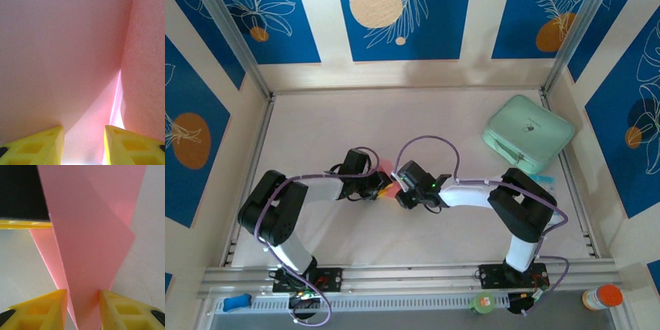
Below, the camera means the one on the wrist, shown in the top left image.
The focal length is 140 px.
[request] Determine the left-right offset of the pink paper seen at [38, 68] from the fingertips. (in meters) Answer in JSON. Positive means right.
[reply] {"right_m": -0.021}
